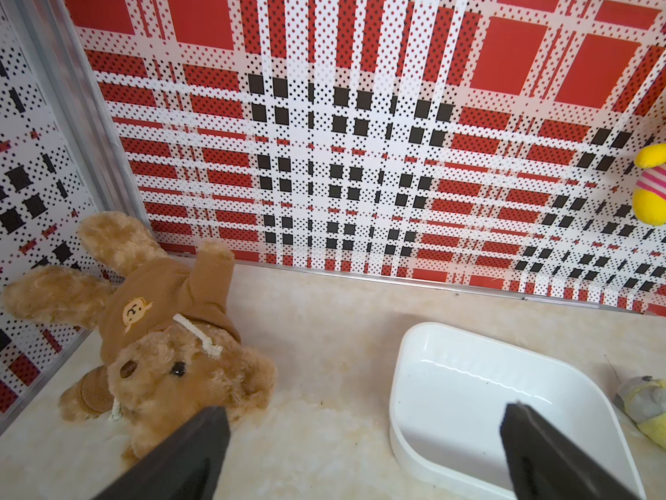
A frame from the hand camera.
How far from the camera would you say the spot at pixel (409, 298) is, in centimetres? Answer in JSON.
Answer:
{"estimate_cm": 50.6}
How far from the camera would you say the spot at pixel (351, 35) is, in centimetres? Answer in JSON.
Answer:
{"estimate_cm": 35.2}
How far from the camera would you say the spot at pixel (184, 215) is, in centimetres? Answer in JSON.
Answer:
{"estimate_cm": 53.8}
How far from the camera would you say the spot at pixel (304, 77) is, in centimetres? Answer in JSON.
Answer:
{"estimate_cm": 38.7}
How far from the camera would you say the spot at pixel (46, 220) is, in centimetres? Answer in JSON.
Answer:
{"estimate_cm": 41.6}
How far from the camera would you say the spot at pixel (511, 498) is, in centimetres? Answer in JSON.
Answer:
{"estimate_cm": 24.7}
